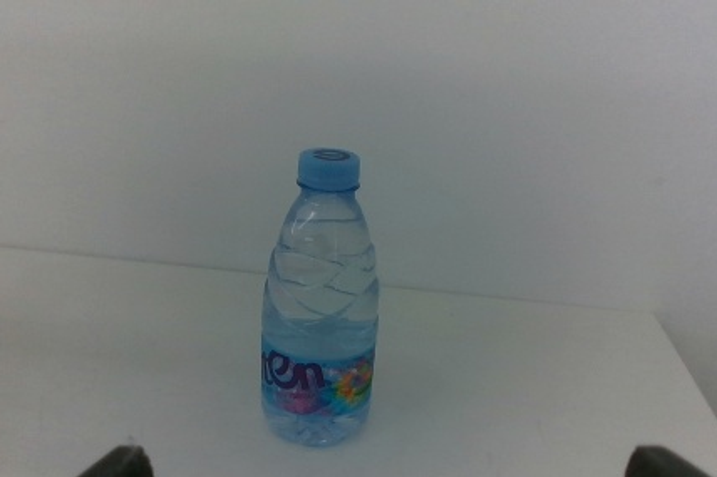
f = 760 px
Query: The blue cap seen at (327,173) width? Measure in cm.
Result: I'd say 3.0 centimeters.
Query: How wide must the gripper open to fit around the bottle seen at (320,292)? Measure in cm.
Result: Approximately 6.3 centimeters.
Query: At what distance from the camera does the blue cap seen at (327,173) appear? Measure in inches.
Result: It's 14.9 inches away.
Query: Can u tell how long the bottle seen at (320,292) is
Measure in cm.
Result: I'd put the bottle seen at (320,292) at 16.7 centimeters.
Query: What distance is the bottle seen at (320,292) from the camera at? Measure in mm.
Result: Close to 397 millimeters.
